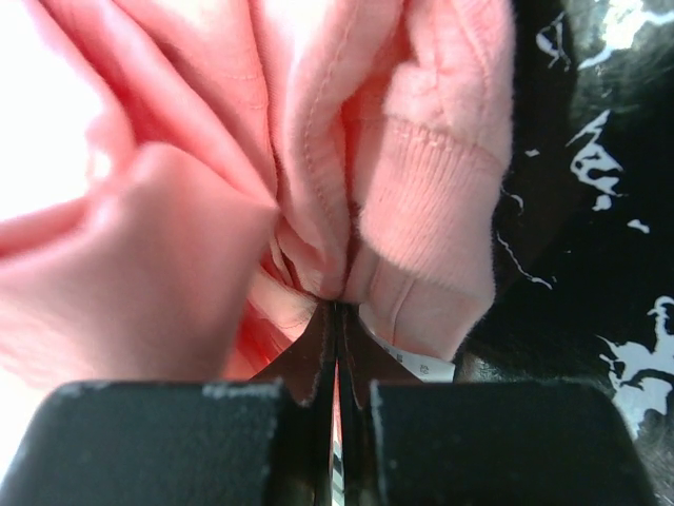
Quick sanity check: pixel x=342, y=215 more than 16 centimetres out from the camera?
No.
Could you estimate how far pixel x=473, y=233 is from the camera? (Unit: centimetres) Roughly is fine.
7 centimetres.
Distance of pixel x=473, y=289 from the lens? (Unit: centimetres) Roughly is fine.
8 centimetres.
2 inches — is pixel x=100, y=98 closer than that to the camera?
No.
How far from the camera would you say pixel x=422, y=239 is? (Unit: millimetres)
75 millimetres.
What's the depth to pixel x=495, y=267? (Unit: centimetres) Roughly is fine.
8 centimetres.
